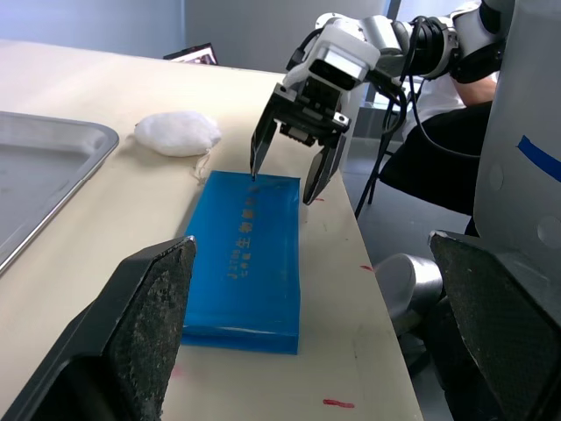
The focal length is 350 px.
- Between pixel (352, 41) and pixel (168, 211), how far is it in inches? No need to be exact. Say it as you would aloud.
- Eight inches
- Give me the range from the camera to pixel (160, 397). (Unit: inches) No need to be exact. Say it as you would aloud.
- Three inches
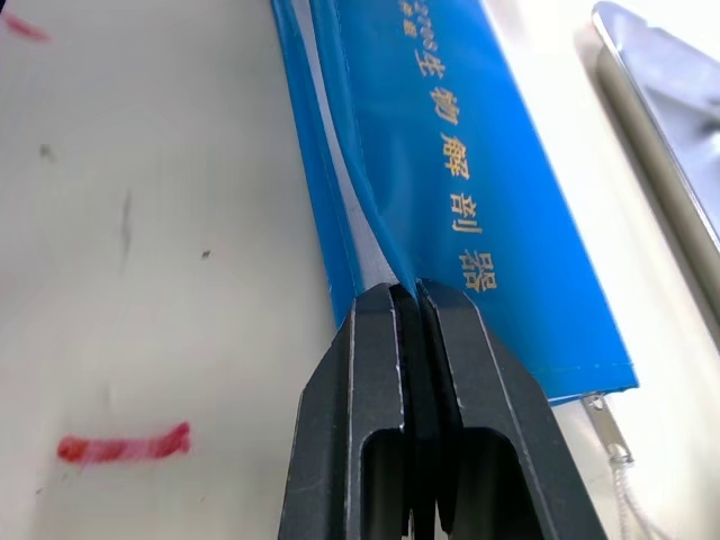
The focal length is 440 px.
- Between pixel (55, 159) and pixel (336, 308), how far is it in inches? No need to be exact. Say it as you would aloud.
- Three inches
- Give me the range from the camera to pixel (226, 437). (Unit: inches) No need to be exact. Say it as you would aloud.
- Three inches
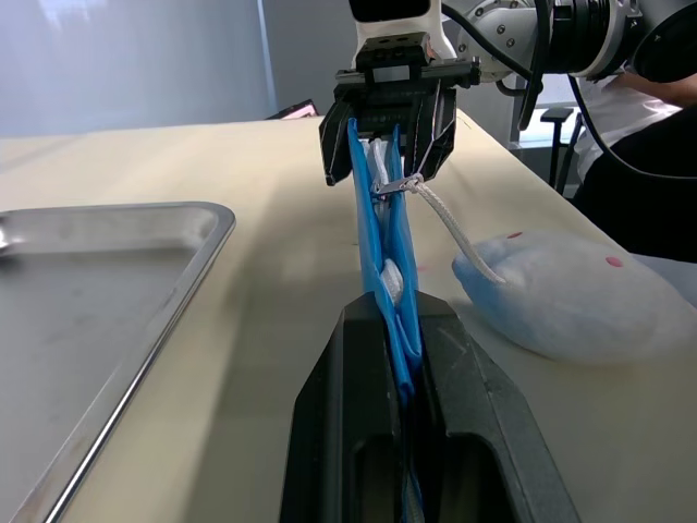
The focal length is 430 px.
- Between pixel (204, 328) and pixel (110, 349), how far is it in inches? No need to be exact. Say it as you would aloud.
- Two inches
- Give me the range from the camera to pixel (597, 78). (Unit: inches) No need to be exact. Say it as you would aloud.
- Twelve inches
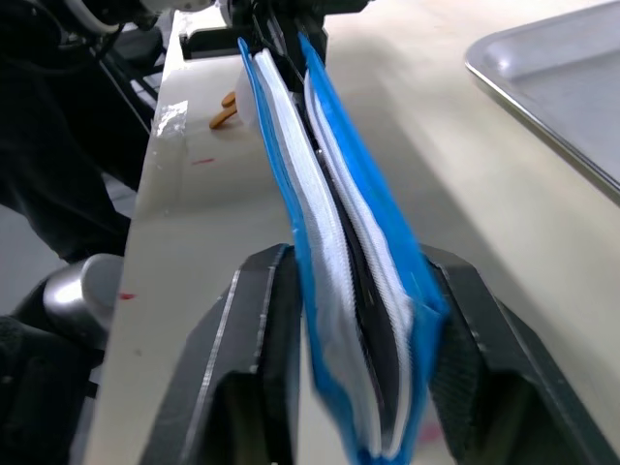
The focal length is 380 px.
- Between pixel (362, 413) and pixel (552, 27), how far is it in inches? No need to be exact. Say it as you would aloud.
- Twelve inches
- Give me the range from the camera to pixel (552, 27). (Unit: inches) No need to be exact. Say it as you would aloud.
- Eleven inches
